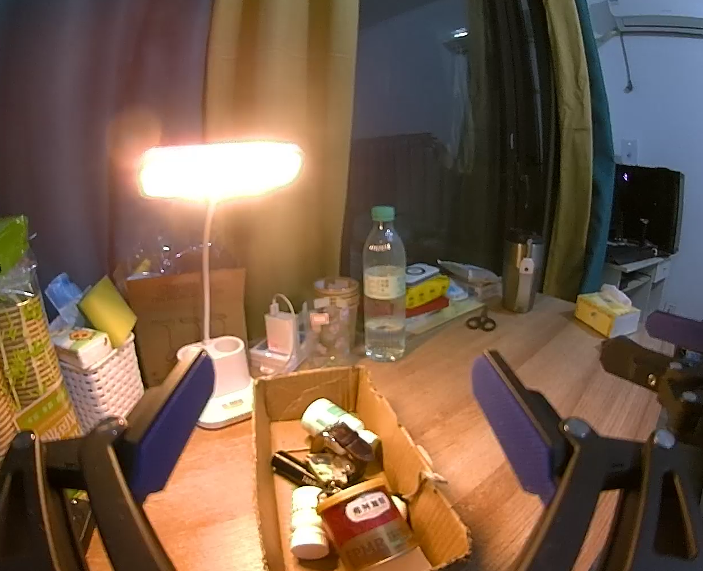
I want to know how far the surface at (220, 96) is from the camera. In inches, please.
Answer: Close to 16.7 in.
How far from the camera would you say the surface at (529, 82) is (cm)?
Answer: About 110.8 cm from the camera.
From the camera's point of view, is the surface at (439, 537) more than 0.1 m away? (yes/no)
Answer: Yes
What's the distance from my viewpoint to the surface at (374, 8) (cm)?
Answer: Depth: 71.7 cm.
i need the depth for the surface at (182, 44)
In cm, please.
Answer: It's 35.3 cm away.
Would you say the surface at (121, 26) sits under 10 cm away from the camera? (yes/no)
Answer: No
